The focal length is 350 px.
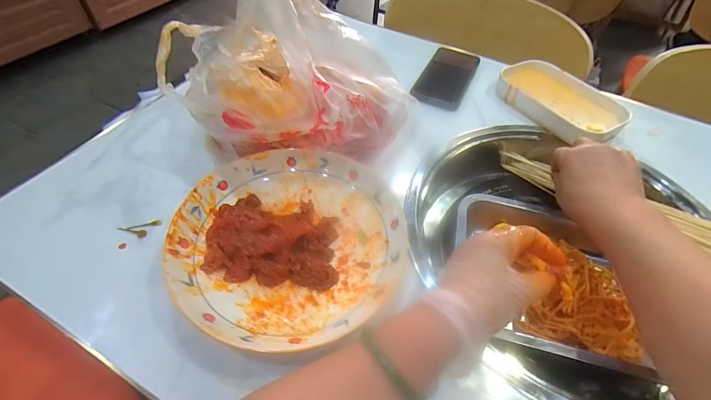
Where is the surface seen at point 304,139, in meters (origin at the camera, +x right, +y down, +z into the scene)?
(-0.059, -0.070, 0.404)

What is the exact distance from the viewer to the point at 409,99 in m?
0.45

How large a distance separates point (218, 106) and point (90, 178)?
189 millimetres

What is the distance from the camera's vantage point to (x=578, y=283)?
39.5cm

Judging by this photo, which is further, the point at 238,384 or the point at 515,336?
the point at 515,336

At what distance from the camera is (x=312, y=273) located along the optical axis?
1.105 ft

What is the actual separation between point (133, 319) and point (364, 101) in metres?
0.32

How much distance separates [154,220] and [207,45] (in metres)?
0.24

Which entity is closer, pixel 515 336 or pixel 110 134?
pixel 515 336

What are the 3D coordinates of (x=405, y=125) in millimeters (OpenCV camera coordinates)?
(73, -110, 515)

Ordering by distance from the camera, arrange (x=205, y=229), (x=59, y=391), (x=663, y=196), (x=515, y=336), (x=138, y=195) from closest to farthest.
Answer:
(x=515, y=336) → (x=205, y=229) → (x=138, y=195) → (x=663, y=196) → (x=59, y=391)

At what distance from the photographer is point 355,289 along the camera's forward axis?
0.34 meters

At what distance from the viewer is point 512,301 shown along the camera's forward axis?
271 mm

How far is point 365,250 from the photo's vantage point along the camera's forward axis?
1.209 ft

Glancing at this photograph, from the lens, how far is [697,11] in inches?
40.24

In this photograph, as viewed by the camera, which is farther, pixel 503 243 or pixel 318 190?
pixel 318 190

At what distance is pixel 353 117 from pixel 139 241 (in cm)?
26.8

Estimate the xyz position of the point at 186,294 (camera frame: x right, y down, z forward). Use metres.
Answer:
(-0.149, 0.083, 0.307)

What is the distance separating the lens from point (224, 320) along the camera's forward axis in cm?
30.9

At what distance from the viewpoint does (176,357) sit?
0.30 meters

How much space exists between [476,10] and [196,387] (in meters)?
0.78

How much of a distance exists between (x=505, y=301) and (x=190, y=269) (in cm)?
27.9

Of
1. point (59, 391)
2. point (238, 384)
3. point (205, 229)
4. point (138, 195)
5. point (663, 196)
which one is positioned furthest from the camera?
point (59, 391)
